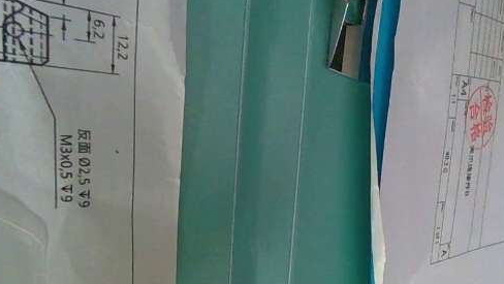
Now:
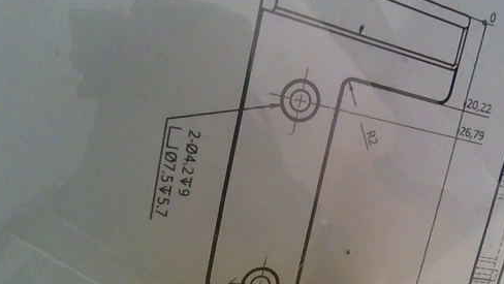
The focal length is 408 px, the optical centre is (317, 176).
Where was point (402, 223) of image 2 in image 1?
out of view
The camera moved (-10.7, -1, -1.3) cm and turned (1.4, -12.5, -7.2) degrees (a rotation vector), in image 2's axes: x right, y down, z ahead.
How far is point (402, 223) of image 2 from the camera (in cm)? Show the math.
Match in image 1: out of view, so can't triangulate
Depth ≈ 9.7 cm
